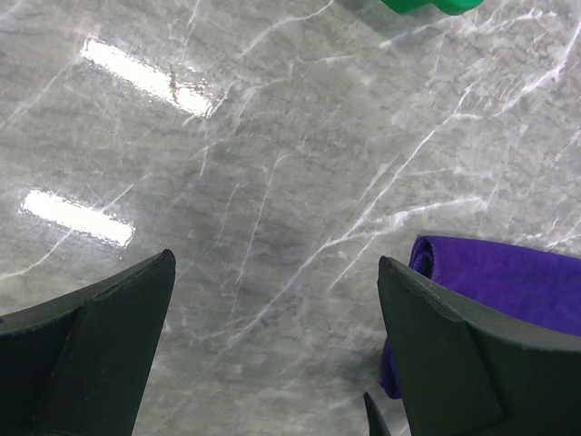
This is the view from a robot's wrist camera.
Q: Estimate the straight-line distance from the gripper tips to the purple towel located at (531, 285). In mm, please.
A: 294
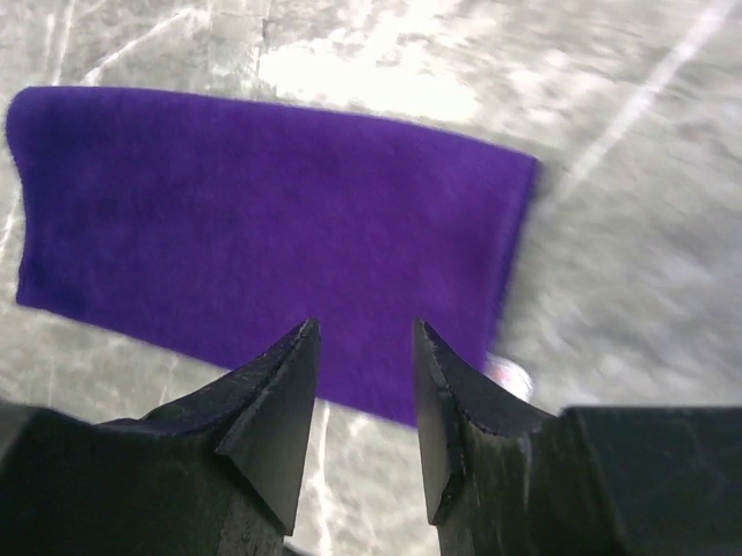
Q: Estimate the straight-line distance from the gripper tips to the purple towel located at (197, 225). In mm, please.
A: 161
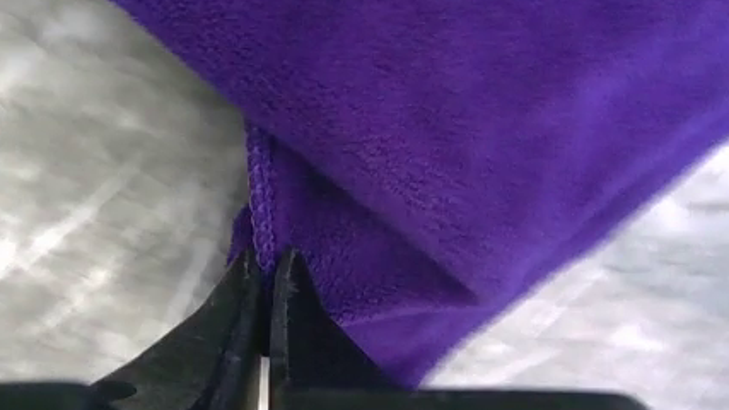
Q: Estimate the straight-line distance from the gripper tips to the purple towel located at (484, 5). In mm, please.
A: 72
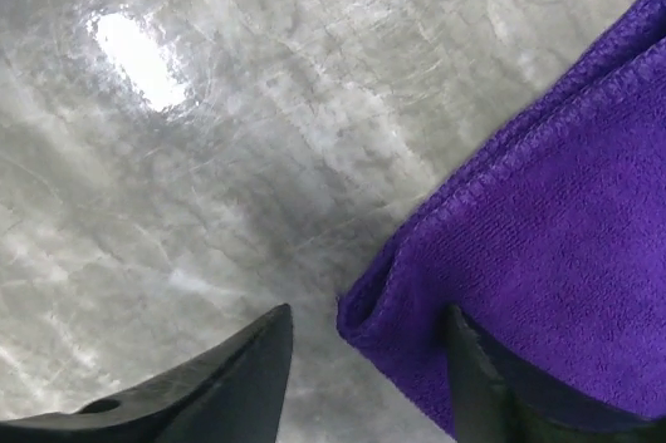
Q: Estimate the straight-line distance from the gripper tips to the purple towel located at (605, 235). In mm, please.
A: 74
